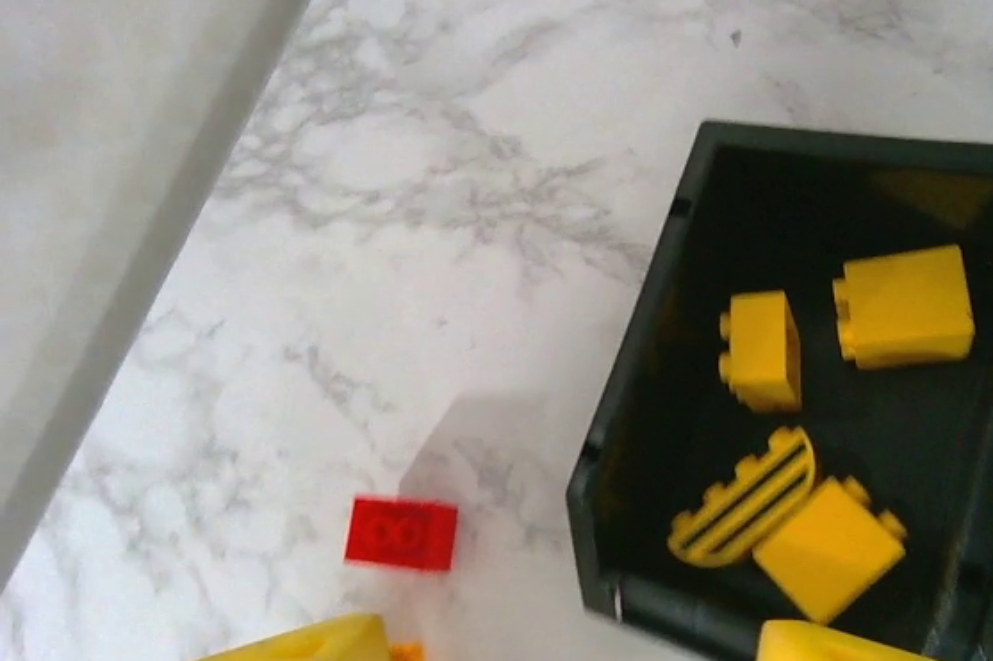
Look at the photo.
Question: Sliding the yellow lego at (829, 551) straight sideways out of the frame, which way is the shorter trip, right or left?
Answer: right

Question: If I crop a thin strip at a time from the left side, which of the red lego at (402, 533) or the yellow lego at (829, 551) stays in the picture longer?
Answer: the yellow lego

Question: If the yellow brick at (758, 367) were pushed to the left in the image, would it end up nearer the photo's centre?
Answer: yes

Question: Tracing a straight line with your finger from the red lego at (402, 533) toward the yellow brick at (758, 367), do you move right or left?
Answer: right

